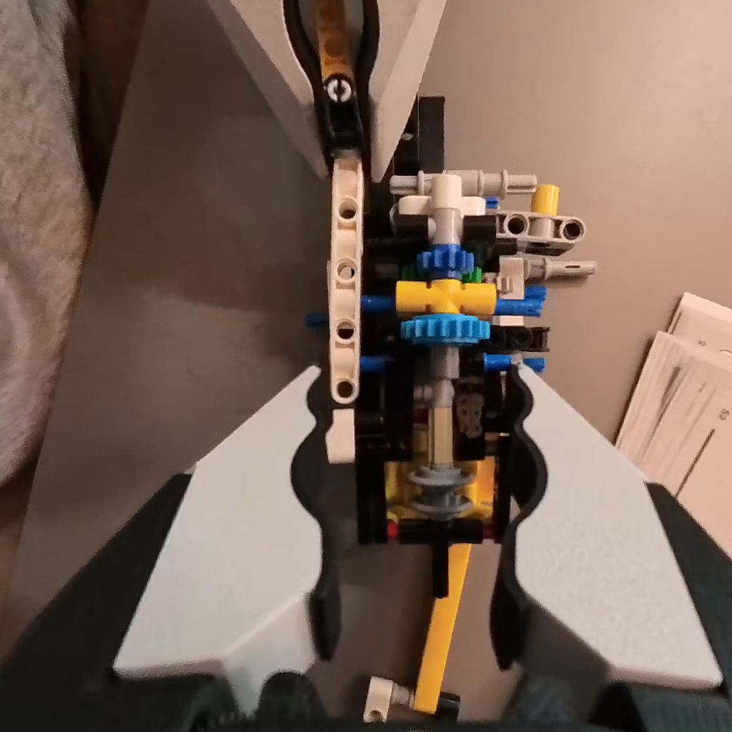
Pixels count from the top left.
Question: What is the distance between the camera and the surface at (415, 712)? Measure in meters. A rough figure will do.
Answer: 0.17 m.

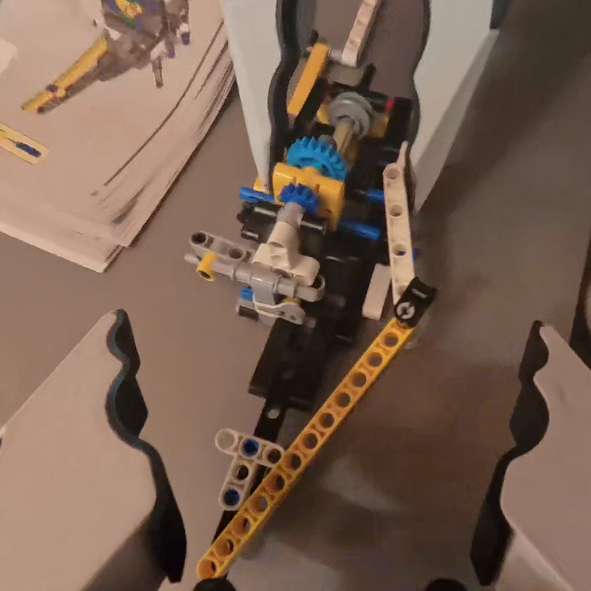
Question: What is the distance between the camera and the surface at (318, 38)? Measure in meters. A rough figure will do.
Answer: 0.28 m.

